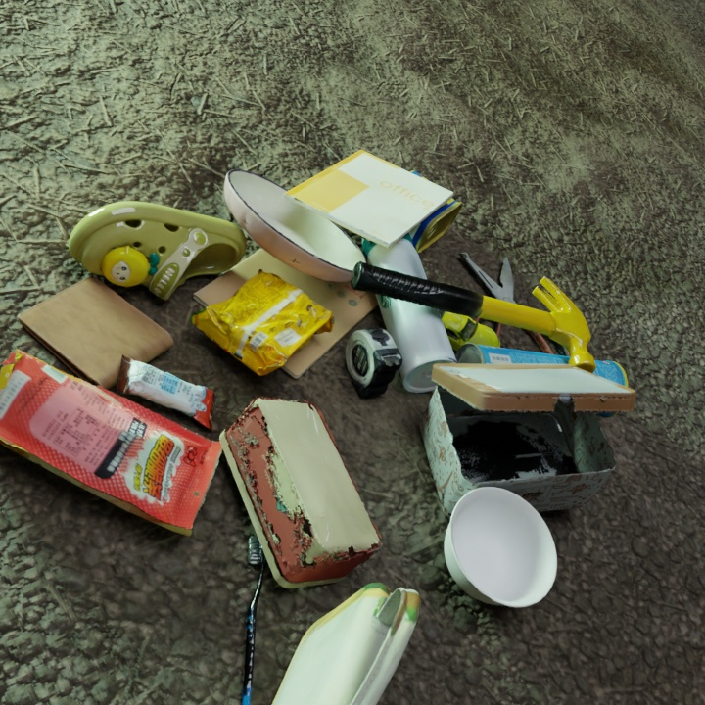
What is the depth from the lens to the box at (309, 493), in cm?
81.6
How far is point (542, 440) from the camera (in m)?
0.852
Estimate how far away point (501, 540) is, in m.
0.836
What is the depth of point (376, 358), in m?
0.965
